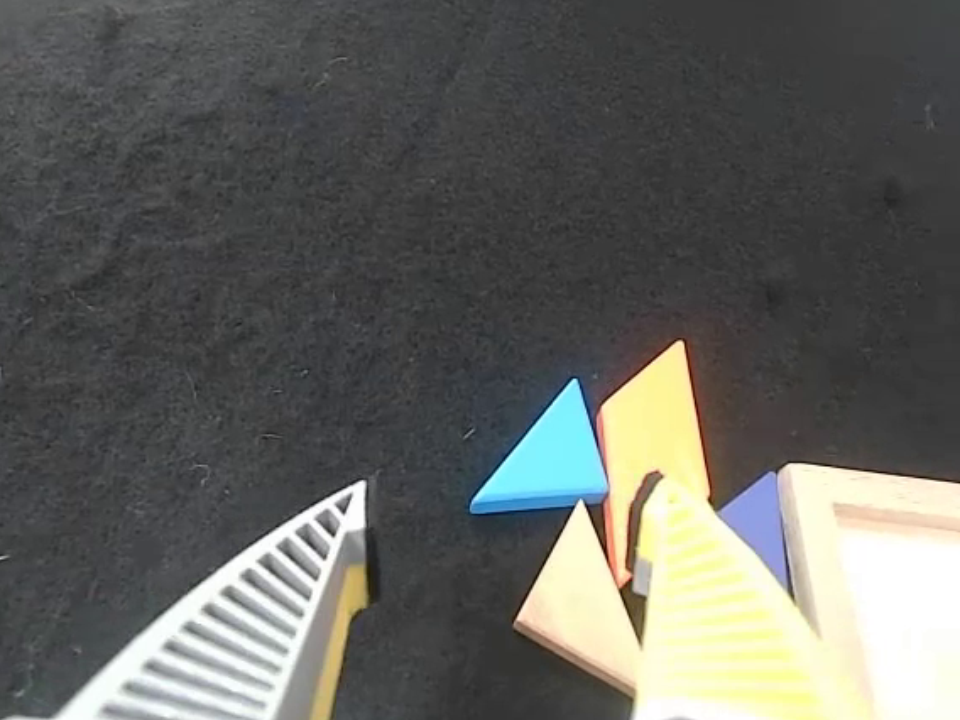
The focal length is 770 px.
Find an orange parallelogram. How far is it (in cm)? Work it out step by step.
Location: (653, 420)
Endpoints: (605, 466), (706, 458)
Apparent size = √((706 − 605)² + (466 − 458)²) = 101 px
Actual size ≈ 2.6 cm
Depth = focal length × actual size / apparent size = 770 × 2.6 / 101 = 19.8 cm
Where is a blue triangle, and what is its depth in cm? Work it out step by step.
Location: (545, 458)
Endpoints: (519, 442), (594, 503)
Apparent size = √((594 − 519)² + (503 − 442)²) = 97 px
Actual size ≈ 2.3 cm
Depth = focal length × actual size / apparent size = 770 × 2.3 / 97 = 18.3 cm
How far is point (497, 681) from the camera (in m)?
0.17
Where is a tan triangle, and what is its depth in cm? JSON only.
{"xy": [580, 602], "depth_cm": 17.4}
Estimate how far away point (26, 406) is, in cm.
19.7
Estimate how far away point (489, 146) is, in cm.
26.1
